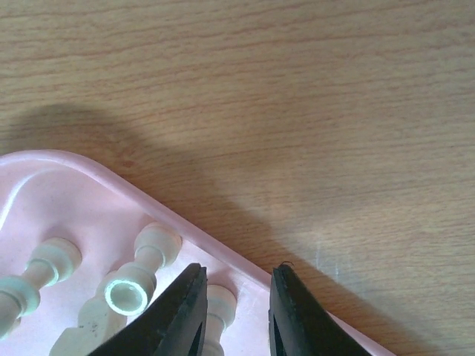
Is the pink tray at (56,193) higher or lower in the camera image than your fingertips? higher
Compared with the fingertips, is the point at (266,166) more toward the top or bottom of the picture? top
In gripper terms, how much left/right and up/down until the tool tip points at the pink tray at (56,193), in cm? 6.8 to the left / 2.1 up
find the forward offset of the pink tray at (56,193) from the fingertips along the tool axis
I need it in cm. 2.1
